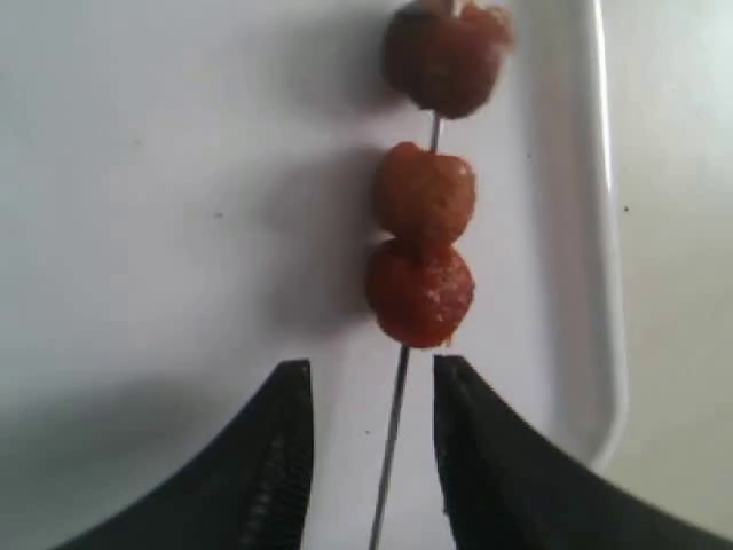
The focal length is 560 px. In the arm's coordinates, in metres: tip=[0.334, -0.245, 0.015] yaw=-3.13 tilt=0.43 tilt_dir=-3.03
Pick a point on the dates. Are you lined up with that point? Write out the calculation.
Dates: pixel (423, 194)
Spot straight below the gripper: (329, 349)
Gap right in the picture: about 0.016 m
Gap up in the picture: about 0.042 m
Picture right, in the arm's axes = (cos(yaw), sin(yaw)) = (cos(-3.13), sin(-3.13)) = (-1.000, -0.012)
Picture up, in the arm's axes = (-sin(yaw), cos(yaw)) = (0.012, -1.000)
Move = gap right * picture right + gap up * picture up = 0.016 * (-1.000, -0.012) + 0.042 * (0.012, -1.000) = (-0.015, -0.042) m
Target = tip + move = (0.334, -0.245) + (-0.015, -0.042) = (0.319, -0.287) m
Distance to move = sqrt((-0.015)^2 + (-0.042)^2) = 0.045 m
Lined up (within 0.02 m)? 0.045 >= 0.02, so no
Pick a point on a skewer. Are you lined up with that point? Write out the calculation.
Skewer: pixel (393, 431)
Spot straight below the gripper: (329, 349)
Gap right in the picture: about 0.018 m
Gap up in the picture: about -0.027 m
Picture right, in the arm's axes = (cos(yaw), sin(yaw)) = (cos(-3.13), sin(-3.13)) = (-1.000, -0.012)
Picture up, in the arm's axes = (-sin(yaw), cos(yaw)) = (0.012, -1.000)
Move = gap right * picture right + gap up * picture up = 0.018 * (-1.000, -0.012) + (-0.027) * (0.012, -1.000) = (-0.018, 0.027) m
Target = tip + move = (0.334, -0.245) + (-0.018, 0.027) = (0.316, -0.218) m
Distance to move = sqrt((-0.018)^2 + 0.027^2) = 0.032 m
Lined up (within 0.02 m)? 0.032 >= 0.02, so no
